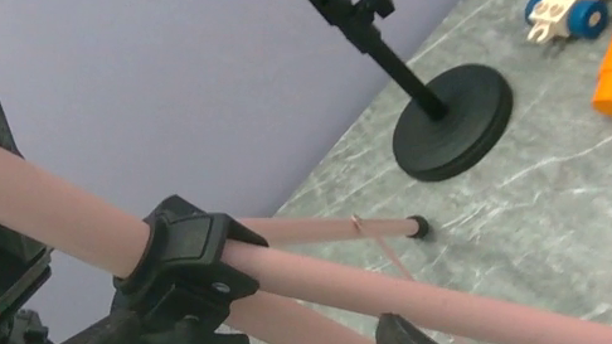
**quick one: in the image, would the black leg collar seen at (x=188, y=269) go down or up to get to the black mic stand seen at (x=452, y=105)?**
up

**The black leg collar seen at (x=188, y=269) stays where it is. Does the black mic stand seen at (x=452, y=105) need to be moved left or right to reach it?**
left

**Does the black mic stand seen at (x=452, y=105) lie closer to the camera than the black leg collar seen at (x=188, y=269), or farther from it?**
farther

